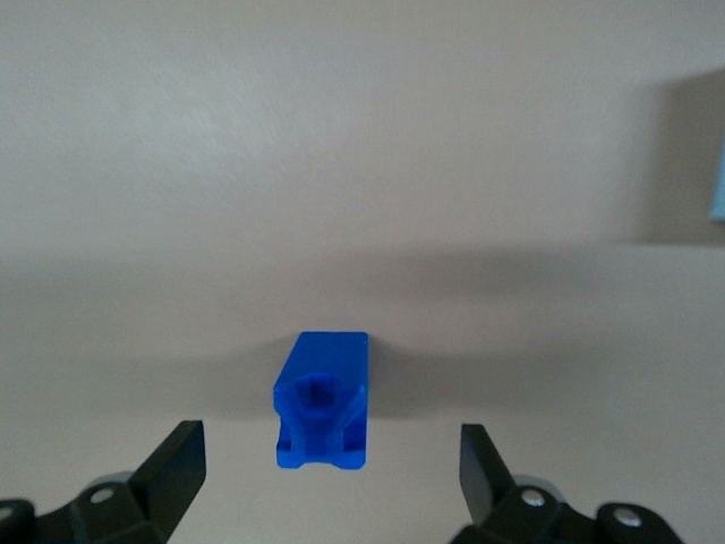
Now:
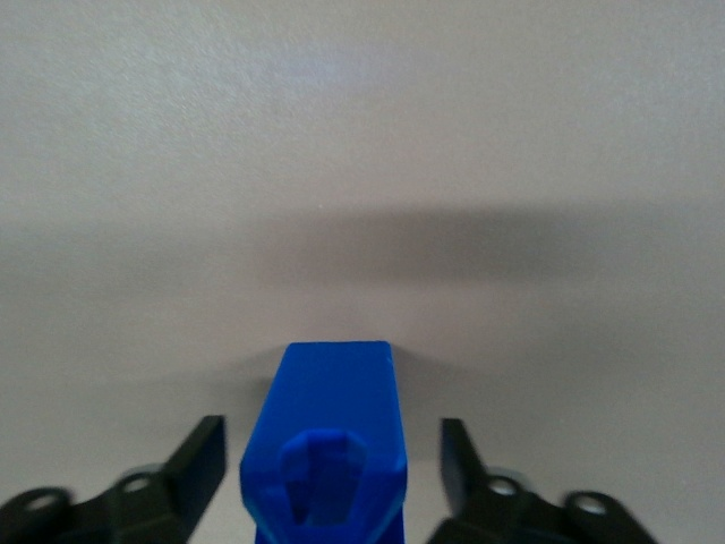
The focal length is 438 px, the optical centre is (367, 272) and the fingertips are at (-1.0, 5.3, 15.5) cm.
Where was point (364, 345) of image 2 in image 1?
[350, 334]
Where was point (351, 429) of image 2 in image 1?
[338, 374]
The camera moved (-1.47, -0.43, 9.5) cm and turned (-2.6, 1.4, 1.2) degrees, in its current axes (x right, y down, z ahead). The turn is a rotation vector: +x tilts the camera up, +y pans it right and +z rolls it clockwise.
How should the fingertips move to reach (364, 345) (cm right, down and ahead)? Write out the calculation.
Same point in image 1: (350, 334)
Lens distortion: small
Without the rotation = (350, 334) rotated by (2.6, -1.4, -1.2) degrees = (340, 314)
Parallax in y = 314 - 345 = -31 px
Pixels from centre = 314 - 272 = 42 px
Depth = (focal length * move down - pixels from centre * move ahead) / parallax = (438 * (-0.43) - 42 * 9.5) / (-31) = (-188.34 - 399) / (-31) = -587.34 / (-31) = 18.9 cm
Right of the camera = (x - centre x) * depth / focal length = (364 - 367) * 18.9 / 438 = -0.1 cm
Down from the camera = (y - centre y) * depth / focal length = (345 - 272) * 18.9 / 438 = 3.1 cm
Offset = (right, down, depth) - fingertips = (-0.1, 3.1, 18.9) - (-1.0, 5.3, 15.5) = (0.9, -2.2, 3.4) cm
If I closed now, would that point be between the fingertips? no
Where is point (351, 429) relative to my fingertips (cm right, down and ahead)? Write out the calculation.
Same point in image 1: (338, 374)
Lens distortion: small
Without the rotation = (338, 374) rotated by (2.6, -1.4, -1.2) degrees = (329, 354)
Parallax in y = 354 - 429 = -75 px
Pixels from centre = 354 - 272 = 82 px
Depth = (focal length * move down - pixels from centre * move ahead) / parallax = (438 * (-0.43) - 82 * 9.5) / (-75) = (-188.34 - 779) / (-75) = -967.34 / (-75) = 12.9 cm
Right of the camera = (x - centre x) * depth / focal length = (351 - 367) * 12.9 / 438 = -0.5 cm
Down from the camera = (y - centre y) * depth / focal length = (429 - 272) * 12.9 / 438 = 4.6 cm
Offset = (right, down, depth) - fingertips = (-0.5, 4.6, 12.9) - (-1.0, 5.3, 15.5) = (0.5, -0.7, -2.6) cm
If I closed now, would that point be between the fingertips? yes
